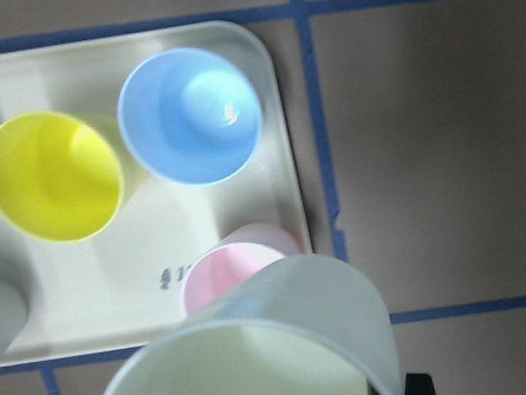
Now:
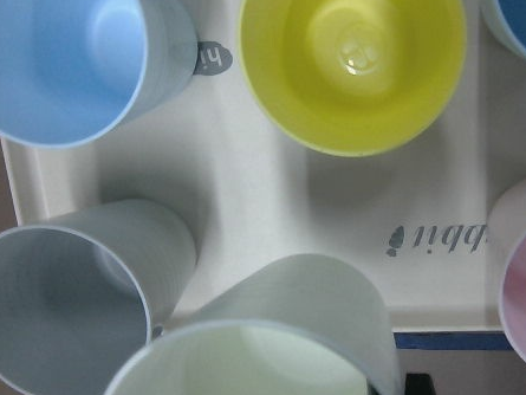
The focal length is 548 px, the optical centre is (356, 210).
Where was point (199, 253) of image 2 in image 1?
[29, 307]
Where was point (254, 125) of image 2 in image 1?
hidden
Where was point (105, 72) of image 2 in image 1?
out of view
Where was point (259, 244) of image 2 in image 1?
[70, 293]
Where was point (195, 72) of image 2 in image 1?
hidden
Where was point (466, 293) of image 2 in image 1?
hidden
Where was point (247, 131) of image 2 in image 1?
hidden
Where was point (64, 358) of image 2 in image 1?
out of view
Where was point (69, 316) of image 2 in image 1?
out of view
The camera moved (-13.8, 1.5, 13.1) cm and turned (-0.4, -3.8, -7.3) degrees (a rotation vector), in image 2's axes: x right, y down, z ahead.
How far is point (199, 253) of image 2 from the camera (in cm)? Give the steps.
In image 1: (29, 307)
Lens distortion: small
Without the rotation = (29, 307) rotated by (0.4, 3.8, 7.3) degrees = (68, 261)
Shift in x = 68 − 199 = -131 px
Pixels from centre = 68 − 356 = -288 px
Depth = (focal length × move right − pixels from centre × move ahead) / shift = (548 × (-13.8) − (-288) × 13.1) / (-131) = (-7562.4 − (-3772.8)) / (-131) = -3789.6 / (-131) = 28.9 cm
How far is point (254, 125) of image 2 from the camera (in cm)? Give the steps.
In image 1: hidden, so can't triangulate
Depth ≈ 26.9 cm
